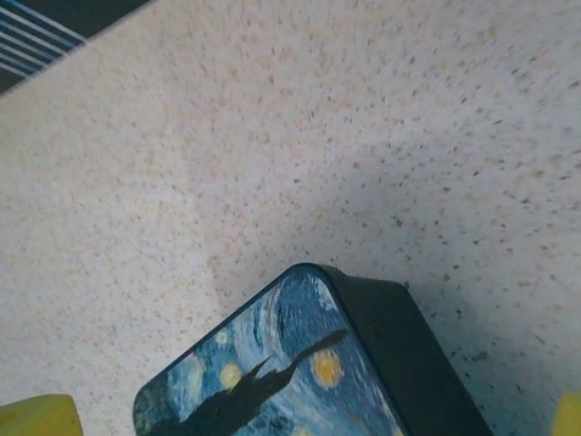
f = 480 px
Work out how far pixel (33, 212) is from pixel (440, 57). Give it in cm.
41.1 cm.
What distance separates pixel (372, 118) from the camera in cm?
26.0 cm.
Where along the depth axis is pixel (33, 212), counting from the camera in cm?
47.7 cm.
What's the camera depth reading for pixel (443, 128) in cm?
23.4 cm.
Could you work out the distance between pixel (172, 210) and pixel (475, 102) in cm?
21.8 cm.
